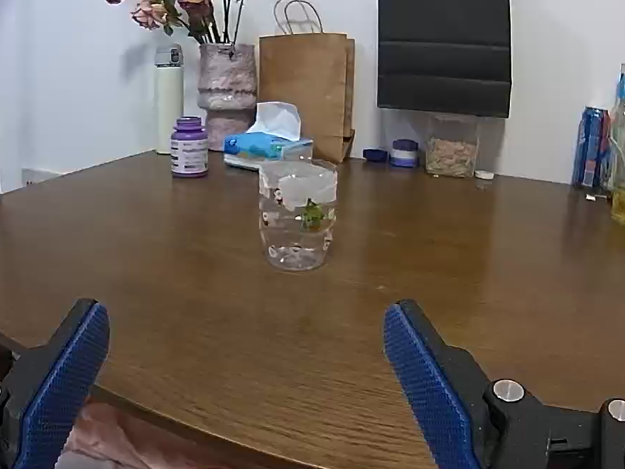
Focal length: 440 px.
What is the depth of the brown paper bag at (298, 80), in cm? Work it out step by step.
Physical span ≈ 21.1 cm
Opposite edges: (258, 80), (354, 81)
Span in pixels = √((354 − 258)² + (81 − 80)²) = 96 px
Depth = focal length × physical span / span in pixels = 440 × 21.1 / 96 = 96.7 cm
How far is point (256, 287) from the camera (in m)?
0.368
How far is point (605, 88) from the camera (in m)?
0.662
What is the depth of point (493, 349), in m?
0.259
